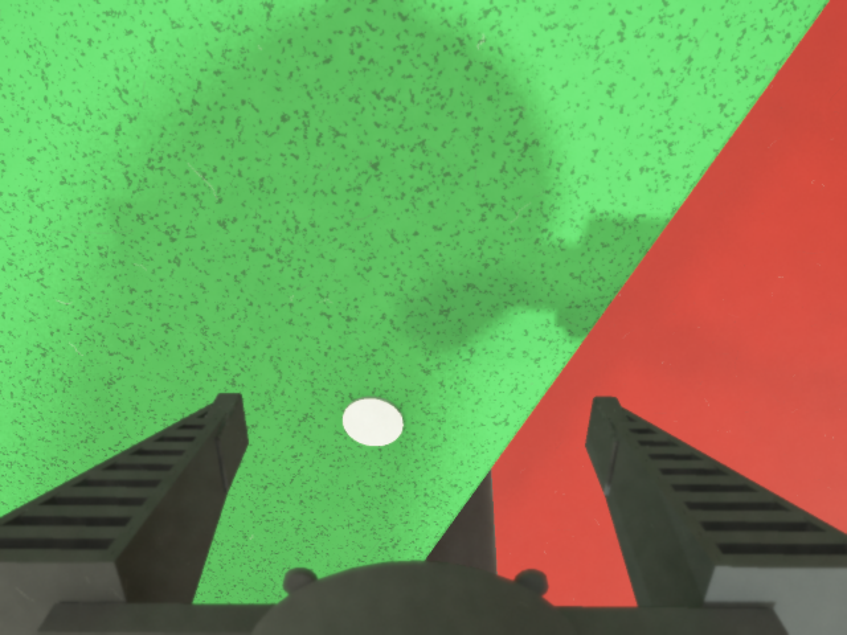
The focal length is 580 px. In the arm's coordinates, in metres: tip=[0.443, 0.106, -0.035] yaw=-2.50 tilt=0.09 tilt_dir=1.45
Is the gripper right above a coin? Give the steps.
Coin: pixel (372, 421)
Where the gripper would land: (429, 306)
Error right in the picture ≈ -0.023 m
Error up in the picture ≈ -0.054 m
Picture right, in the arm's axes = (cos(yaw), sin(yaw)) = (cos(-2.50), sin(-2.50)) = (-0.801, -0.598)
Picture up, in the arm's axes = (-sin(yaw), cos(yaw)) = (0.598, -0.801)
Move = error right · picture right + error up · picture up = -0.023 · (-0.801, -0.598) + (-0.054) · (0.598, -0.801) = (-0.014, 0.057) m
Goal = tip + move = (0.443, 0.106) + (-0.014, 0.057) = (0.429, 0.163) m
Length of the move = √((-0.014)² + 0.057²) = 0.059 m
Lined up (within 0.02 m)? 0.059 ≥ 0.02, so no
